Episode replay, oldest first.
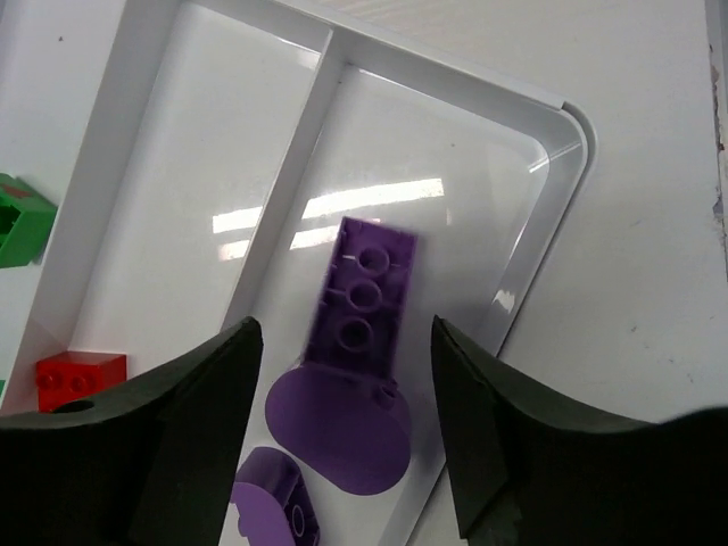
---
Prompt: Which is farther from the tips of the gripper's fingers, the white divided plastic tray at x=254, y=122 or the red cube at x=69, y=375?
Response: the red cube

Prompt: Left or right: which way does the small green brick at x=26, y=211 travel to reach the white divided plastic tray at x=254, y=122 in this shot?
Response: right

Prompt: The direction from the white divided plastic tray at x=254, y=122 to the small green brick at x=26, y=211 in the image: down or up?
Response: down

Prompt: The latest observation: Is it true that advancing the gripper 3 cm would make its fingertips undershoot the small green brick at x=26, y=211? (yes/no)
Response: yes

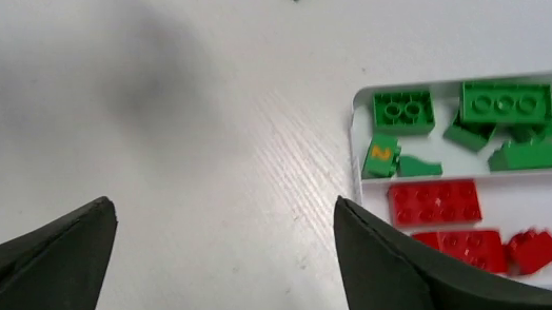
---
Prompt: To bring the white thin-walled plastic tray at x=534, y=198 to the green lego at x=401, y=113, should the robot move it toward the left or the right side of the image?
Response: left

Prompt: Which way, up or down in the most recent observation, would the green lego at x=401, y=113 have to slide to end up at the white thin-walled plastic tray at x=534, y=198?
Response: down

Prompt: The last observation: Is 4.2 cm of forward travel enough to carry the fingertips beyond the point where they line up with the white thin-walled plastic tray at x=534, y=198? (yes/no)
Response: no

